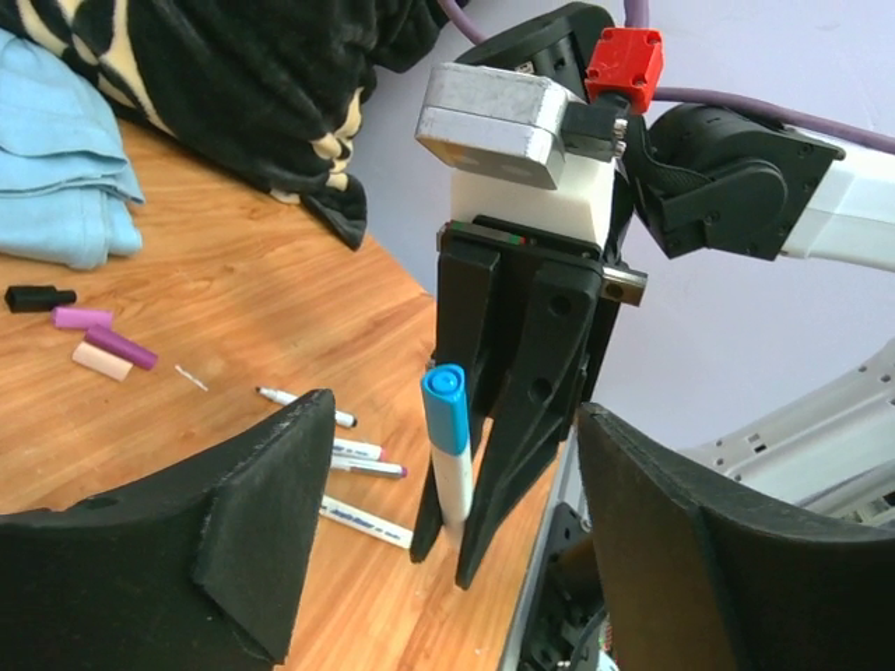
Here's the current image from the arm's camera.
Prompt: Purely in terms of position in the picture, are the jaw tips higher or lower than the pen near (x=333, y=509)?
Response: Higher.

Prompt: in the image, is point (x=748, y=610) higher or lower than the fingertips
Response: Lower.

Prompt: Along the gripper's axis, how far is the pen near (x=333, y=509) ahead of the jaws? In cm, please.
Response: 6.6 cm.

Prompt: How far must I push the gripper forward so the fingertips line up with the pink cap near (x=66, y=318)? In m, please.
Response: 0.133 m.

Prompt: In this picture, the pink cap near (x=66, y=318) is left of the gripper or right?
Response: Left.

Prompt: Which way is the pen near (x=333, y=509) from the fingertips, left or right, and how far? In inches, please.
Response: Left 3.3 in.

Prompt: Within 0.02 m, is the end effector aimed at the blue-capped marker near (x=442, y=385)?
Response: Yes.

